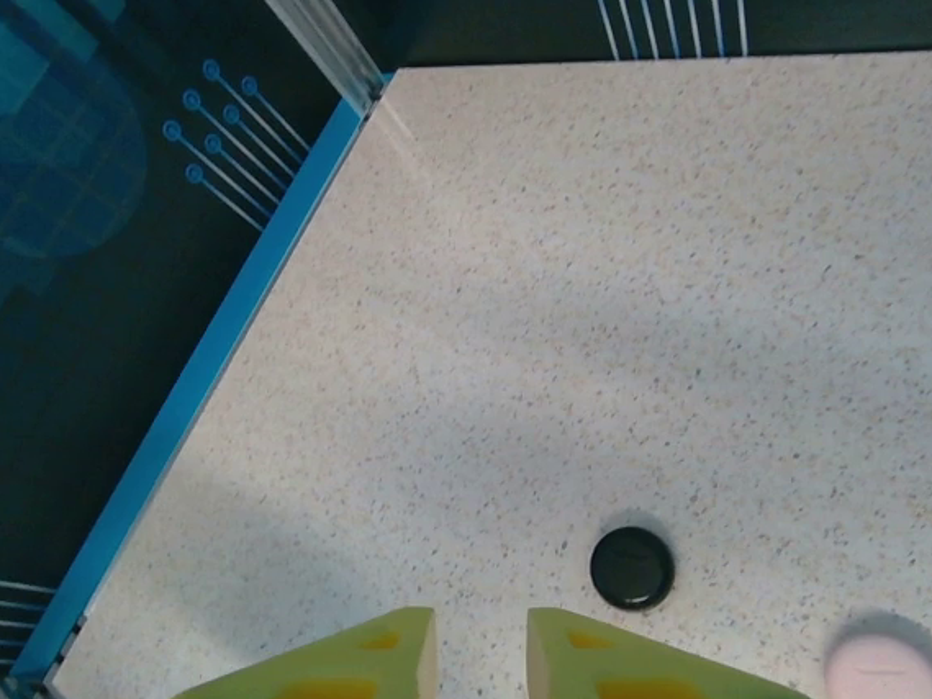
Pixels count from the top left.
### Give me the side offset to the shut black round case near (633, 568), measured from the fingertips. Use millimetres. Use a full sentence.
The sideways correction needed to align the end effector with the shut black round case near (633, 568) is 91 millimetres right.

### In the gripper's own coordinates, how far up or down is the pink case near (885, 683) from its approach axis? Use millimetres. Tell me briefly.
The gripper should go 178 millimetres down.

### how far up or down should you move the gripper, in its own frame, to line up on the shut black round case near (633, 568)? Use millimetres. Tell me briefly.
Move 179 millimetres down.

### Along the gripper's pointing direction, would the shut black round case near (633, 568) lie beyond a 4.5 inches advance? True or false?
true

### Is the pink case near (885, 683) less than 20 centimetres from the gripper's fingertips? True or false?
false

